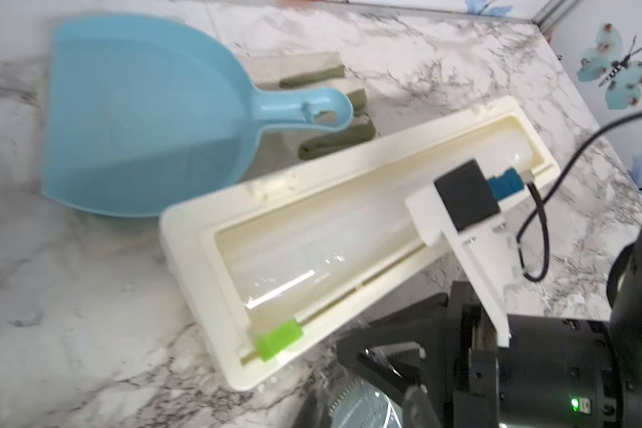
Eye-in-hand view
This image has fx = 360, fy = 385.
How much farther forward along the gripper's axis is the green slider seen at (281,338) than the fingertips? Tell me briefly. 2.8 in forward.
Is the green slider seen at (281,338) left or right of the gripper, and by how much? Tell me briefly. Around 1.6 in left.
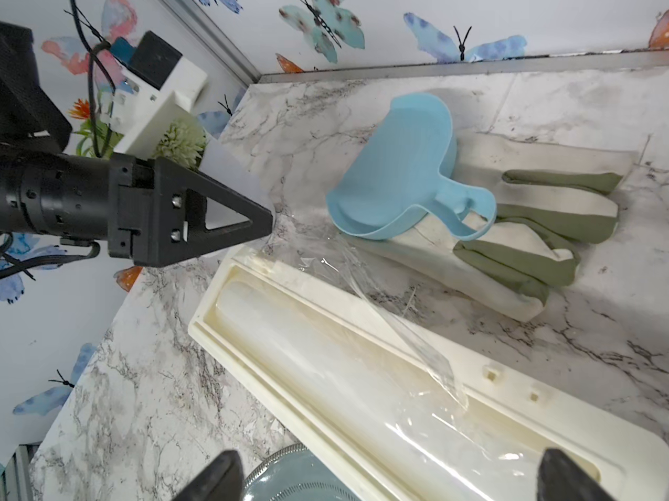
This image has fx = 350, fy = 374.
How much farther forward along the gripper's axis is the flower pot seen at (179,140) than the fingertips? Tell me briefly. 10.5 in forward.
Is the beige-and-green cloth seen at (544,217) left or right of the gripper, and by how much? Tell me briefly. Around 4.6 in right.
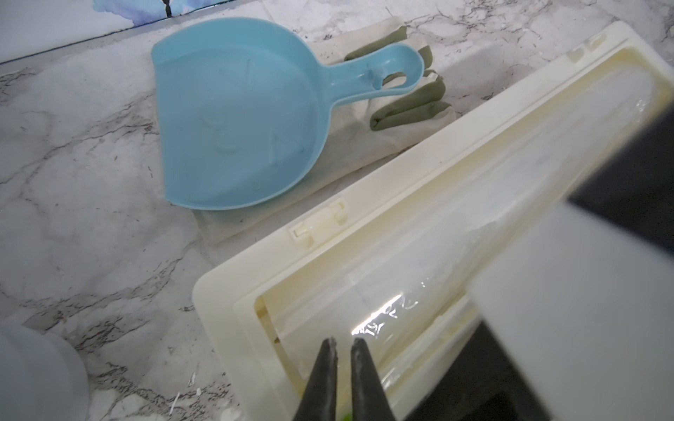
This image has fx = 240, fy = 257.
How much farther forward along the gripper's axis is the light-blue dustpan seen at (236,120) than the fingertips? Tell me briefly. 5.5 in forward.
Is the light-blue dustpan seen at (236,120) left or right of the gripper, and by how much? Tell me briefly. Around 3.3 in left.
